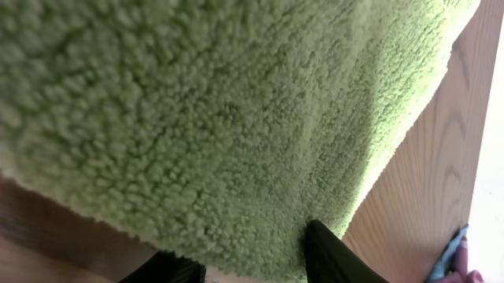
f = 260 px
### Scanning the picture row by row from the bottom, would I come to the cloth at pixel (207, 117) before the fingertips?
no

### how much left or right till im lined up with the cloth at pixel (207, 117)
1.2 cm to the left

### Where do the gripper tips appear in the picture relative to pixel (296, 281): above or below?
above

